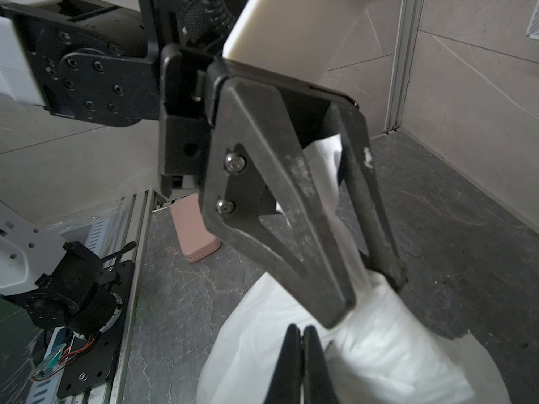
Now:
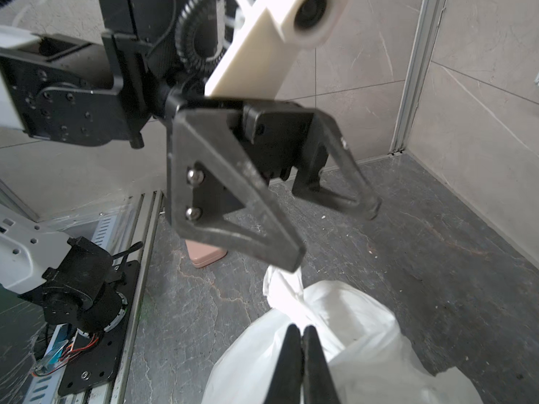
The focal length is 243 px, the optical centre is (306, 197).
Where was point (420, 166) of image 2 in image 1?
[415, 143]
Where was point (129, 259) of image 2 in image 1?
[123, 259]
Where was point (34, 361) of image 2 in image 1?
[33, 367]
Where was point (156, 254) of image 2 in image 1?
[150, 252]
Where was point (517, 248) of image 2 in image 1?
[519, 216]
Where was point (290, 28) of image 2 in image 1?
moved
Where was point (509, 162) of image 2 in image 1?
[505, 127]
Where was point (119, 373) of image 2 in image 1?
[117, 372]
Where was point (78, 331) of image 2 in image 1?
[74, 334]
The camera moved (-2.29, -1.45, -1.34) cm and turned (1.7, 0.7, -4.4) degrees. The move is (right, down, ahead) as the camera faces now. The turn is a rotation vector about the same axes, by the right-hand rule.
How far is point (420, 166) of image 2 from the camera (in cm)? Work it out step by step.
Same point in image 1: (415, 143)
Lens distortion: small
Without the rotation = (415, 143) rotated by (-1.7, -0.7, 4.4) degrees = (414, 159)
Parallax in y = 159 − 166 = -7 px, too small to triangulate
Estimated depth ≈ 67.3 cm
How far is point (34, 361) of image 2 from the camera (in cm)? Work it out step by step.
Same point in image 1: (33, 367)
Lens distortion: small, but non-square pixels can throw off triangulation
Estimated depth ≈ 36.0 cm
